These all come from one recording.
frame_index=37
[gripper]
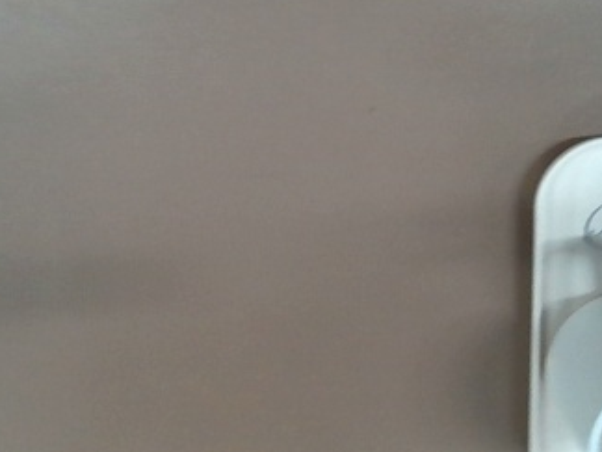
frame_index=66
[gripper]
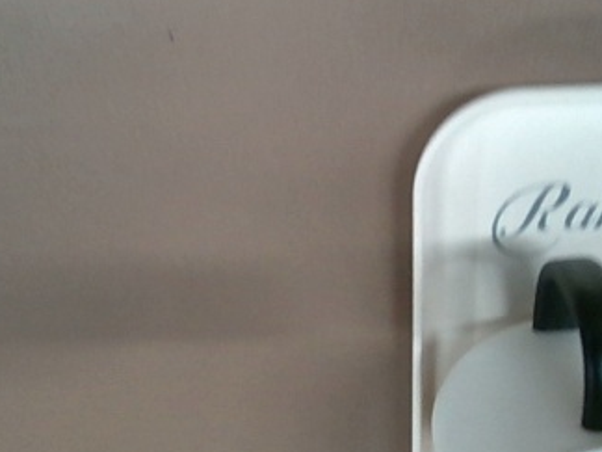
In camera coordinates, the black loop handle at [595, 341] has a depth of twenty centimetres.
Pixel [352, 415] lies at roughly twenty-nine centimetres from the camera.
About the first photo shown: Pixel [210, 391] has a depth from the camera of forty-two centimetres.
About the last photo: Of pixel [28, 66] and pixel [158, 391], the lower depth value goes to pixel [28, 66].
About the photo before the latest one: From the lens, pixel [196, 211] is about thirty-nine centimetres away.
